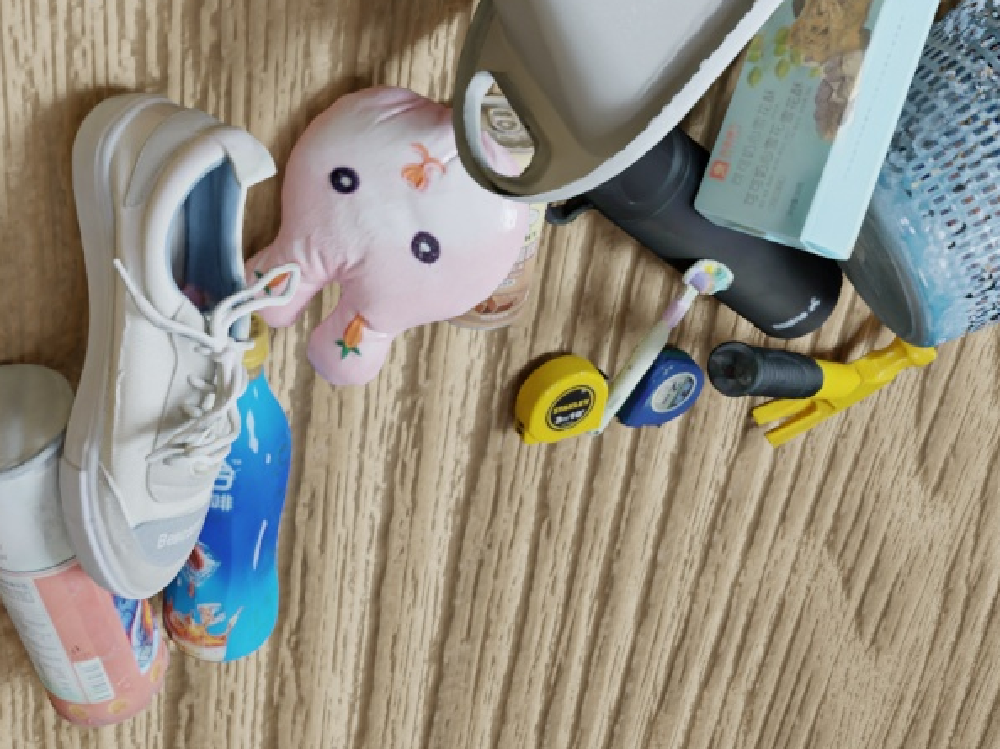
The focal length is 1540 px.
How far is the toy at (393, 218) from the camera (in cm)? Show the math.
Edge pixels: (257, 316), (452, 127)
True span across the view ~ 13.4 cm
Span in the image = sqrt((452 - 257)**2 + (316 - 127)**2) = 272 px
Distance from the camera = focal length * true span / span in the image = 1540 * 13.4 / 272 = 75.9 cm
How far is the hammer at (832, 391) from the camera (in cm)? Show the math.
Edge pixels: (706, 365), (931, 361)
True span across the view ~ 14.4 cm
Span in the image = sqrt((931 - 706)**2 + (365 - 361)**2) = 225 px
Distance from the camera = focal length * true span / span in the image = 1540 * 14.4 / 225 = 98.6 cm
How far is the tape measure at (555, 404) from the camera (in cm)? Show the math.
Edge pixels: (514, 399), (607, 399)
True span across the view ~ 5.8 cm
Span in the image = 607 - 514 = 93 px
Distance from the camera = focal length * true span / span in the image = 1540 * 5.8 / 93 = 96.0 cm
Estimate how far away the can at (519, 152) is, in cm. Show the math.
Edge pixels: (503, 95), (469, 329)
True span across the view ~ 12.5 cm
Span in the image = sqrt((503 - 469)**2 + (329 - 95)**2) = 236 px
Distance from the camera = focal length * true span / span in the image = 1540 * 12.5 / 236 = 81.6 cm
